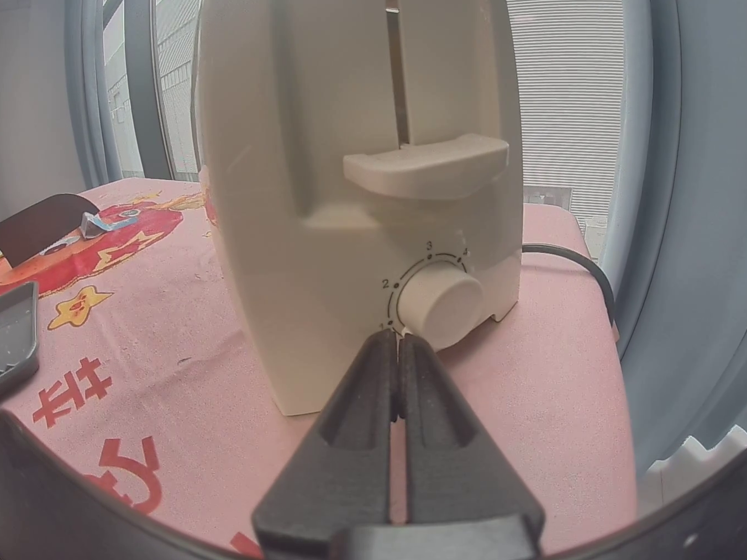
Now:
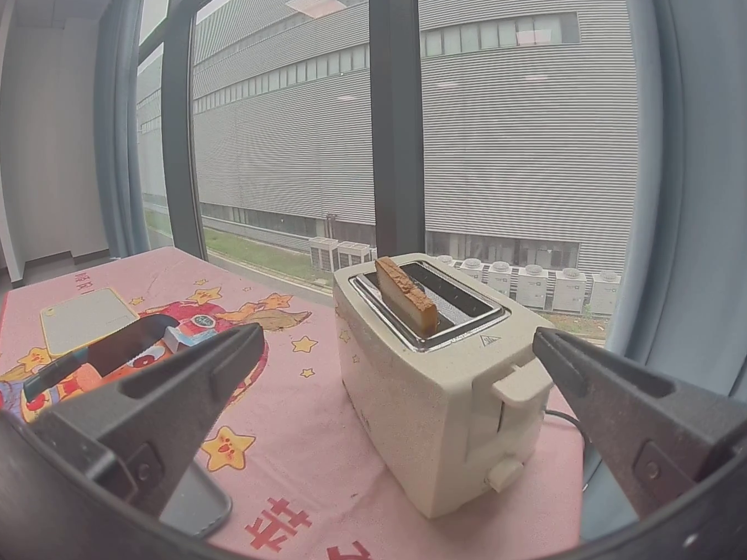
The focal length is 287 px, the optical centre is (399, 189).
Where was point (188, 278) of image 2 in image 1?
[134, 190]
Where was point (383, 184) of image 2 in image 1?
hidden
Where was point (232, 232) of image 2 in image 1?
hidden
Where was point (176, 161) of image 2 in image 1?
[144, 109]
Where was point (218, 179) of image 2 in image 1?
[186, 119]
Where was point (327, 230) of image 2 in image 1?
hidden
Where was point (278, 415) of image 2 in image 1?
[151, 271]
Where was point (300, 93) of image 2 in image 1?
hidden
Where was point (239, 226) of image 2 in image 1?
hidden
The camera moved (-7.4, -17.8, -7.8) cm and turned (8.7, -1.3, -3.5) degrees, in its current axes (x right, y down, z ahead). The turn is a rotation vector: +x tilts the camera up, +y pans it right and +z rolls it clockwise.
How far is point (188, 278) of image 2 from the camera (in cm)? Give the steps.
Match in image 1: (134, 190)
Lens distortion: too large to triangulate
Depth by eye ≈ 61.9 cm
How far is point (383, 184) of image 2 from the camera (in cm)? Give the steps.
Match in image 1: hidden, so can't triangulate
Depth by eye ≈ 74.0 cm
